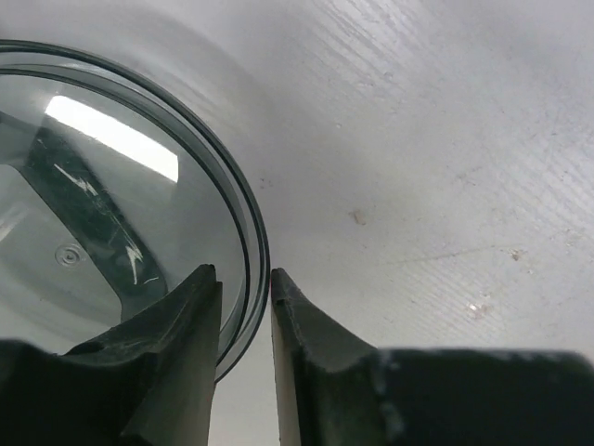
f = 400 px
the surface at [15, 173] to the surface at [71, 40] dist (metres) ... 0.061
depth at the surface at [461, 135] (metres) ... 0.157
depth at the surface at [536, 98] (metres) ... 0.152
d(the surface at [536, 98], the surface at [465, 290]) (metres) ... 0.085
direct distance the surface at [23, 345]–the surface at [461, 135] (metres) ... 0.157
